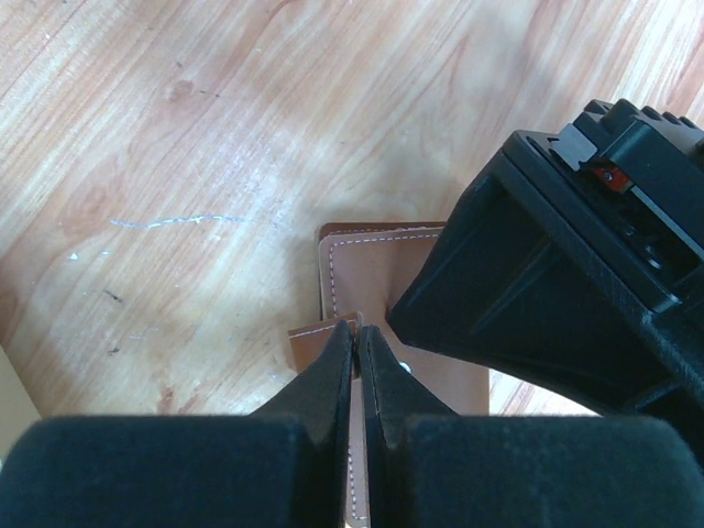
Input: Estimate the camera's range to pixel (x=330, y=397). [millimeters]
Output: 84 millimeters
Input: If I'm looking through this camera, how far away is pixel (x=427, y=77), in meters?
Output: 0.193 meters
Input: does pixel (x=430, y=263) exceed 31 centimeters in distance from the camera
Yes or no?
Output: no
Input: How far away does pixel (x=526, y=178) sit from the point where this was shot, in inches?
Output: 4.2 inches
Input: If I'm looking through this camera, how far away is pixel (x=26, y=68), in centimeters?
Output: 14.3 centimeters
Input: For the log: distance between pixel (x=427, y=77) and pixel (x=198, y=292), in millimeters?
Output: 123 millimeters
